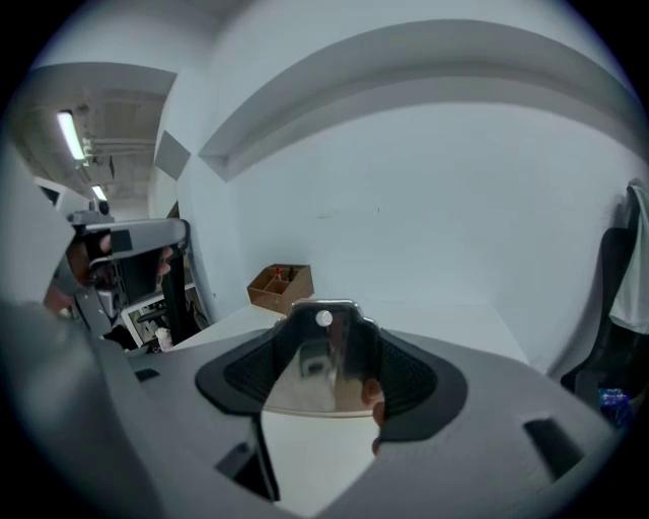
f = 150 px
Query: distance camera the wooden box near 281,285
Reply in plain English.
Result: Maybe 500 mm.
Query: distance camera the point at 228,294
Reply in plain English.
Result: Maybe 731 mm.
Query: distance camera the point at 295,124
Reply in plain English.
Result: Maybe 448 mm.
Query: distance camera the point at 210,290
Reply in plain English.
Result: Maybe 663 mm.
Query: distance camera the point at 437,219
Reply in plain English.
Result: Maybe 335 mm.
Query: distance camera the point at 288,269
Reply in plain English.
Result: Maybe 545 mm.
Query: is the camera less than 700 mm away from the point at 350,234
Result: yes
